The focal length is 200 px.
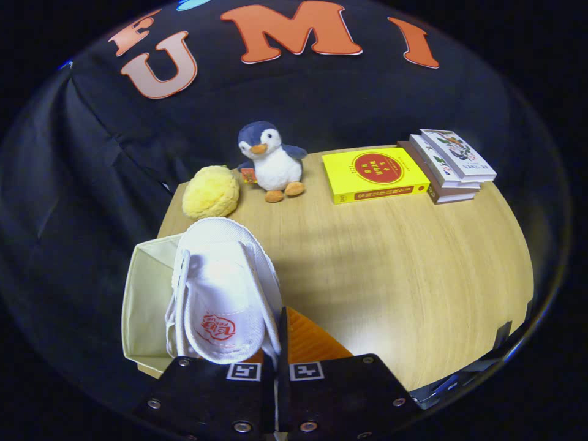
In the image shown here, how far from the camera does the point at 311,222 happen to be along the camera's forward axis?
45.9 centimetres

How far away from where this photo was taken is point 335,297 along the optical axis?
0.344m

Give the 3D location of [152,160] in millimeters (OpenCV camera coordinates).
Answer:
(-643, -332, 721)

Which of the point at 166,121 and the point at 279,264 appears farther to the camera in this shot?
the point at 166,121

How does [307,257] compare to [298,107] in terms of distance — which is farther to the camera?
[298,107]

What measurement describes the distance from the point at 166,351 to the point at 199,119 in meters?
0.802

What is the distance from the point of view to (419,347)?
0.810ft

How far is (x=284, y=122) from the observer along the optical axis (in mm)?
596

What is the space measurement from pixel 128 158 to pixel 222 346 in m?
0.988

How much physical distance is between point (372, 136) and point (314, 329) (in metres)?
0.710

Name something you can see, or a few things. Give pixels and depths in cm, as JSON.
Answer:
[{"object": "white shoe", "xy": [226, 288], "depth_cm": 12.6}, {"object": "storage box", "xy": [146, 300], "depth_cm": 27.6}, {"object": "plush penguin", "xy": [272, 160], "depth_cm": 45.0}, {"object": "yellow book", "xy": [373, 174], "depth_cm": 46.6}, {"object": "yellow fluffy ball", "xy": [211, 193], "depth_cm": 44.1}, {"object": "tabletop", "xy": [397, 269], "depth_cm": 35.2}]

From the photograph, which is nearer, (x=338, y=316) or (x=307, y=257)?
(x=338, y=316)

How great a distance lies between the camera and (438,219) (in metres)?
0.395

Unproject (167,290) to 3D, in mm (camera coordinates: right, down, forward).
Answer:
(-270, 172, 346)

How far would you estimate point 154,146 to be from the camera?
67.2 centimetres

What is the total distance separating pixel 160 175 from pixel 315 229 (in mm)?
813

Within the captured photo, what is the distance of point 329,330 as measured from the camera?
309 mm

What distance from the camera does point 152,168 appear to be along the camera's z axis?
0.748 m
